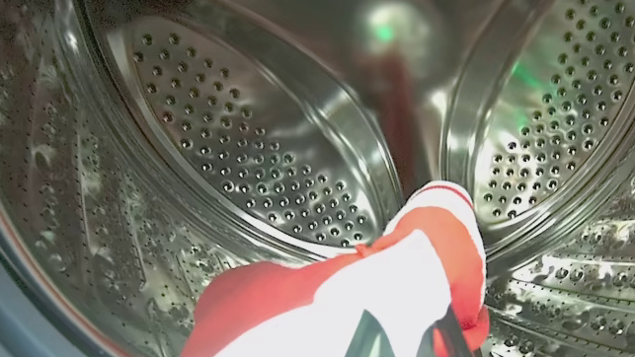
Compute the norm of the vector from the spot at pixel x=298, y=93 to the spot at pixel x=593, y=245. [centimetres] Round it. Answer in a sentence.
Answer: From the spot at pixel x=298, y=93 to the spot at pixel x=593, y=245 it is 29 cm.
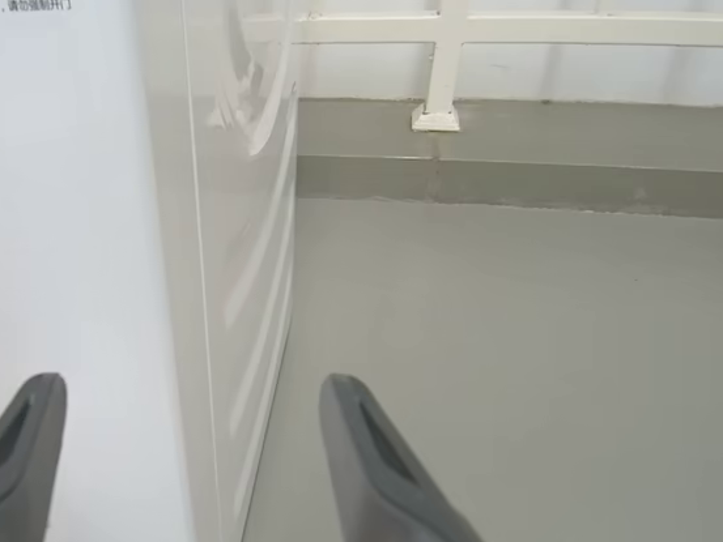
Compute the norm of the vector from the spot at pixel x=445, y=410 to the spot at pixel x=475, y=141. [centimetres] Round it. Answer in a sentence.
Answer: From the spot at pixel x=445, y=410 to the spot at pixel x=475, y=141 it is 49 cm.
